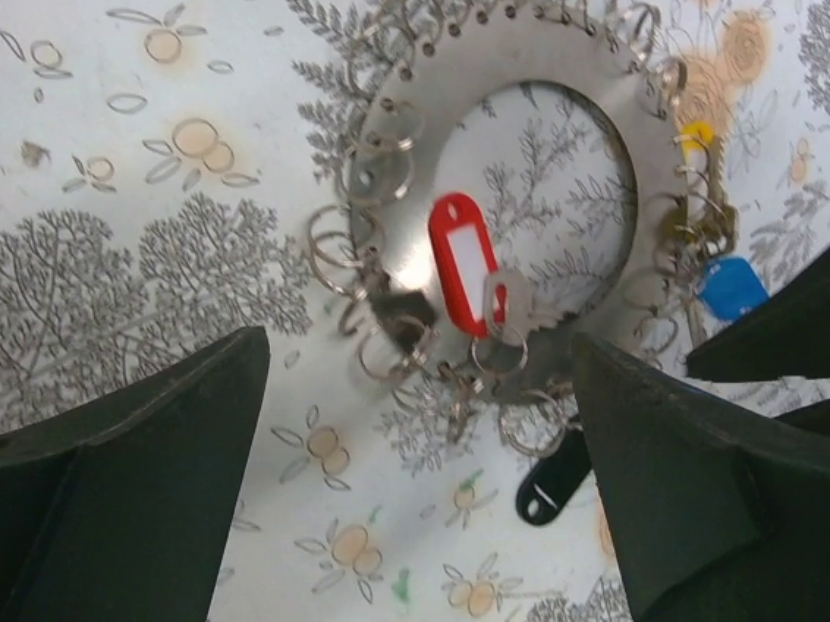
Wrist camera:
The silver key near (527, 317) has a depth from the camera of twenty centimetres.
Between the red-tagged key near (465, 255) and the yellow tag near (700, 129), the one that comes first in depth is the red-tagged key.
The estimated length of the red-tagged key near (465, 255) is five centimetres.
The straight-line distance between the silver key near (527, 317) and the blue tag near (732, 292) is ten centimetres.
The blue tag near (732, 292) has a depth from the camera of twenty-four centimetres.
